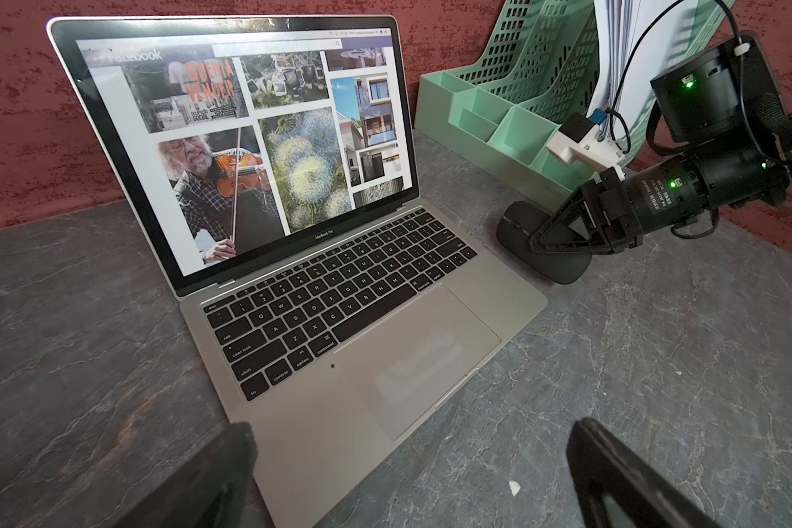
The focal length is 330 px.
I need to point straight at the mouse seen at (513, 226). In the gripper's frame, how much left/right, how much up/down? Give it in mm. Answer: right by 125 millimeters, down by 70 millimeters
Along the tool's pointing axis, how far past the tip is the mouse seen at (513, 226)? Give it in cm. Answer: 31.0 centimeters
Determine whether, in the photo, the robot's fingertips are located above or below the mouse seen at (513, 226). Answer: below
